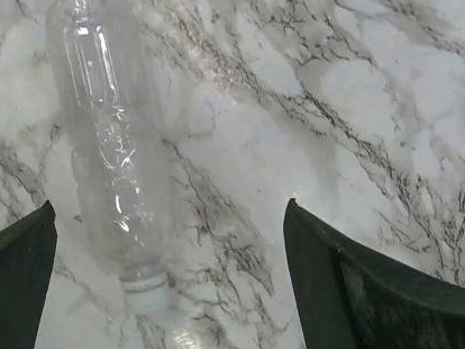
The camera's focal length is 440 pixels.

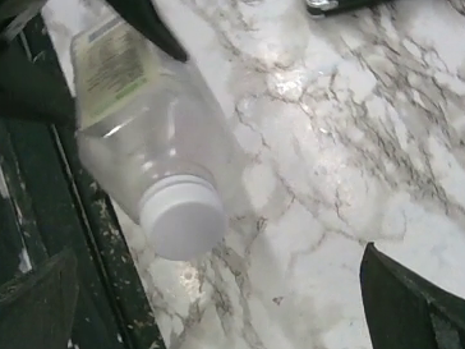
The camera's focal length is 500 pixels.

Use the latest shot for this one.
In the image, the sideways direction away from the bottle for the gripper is right.
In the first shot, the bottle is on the left.
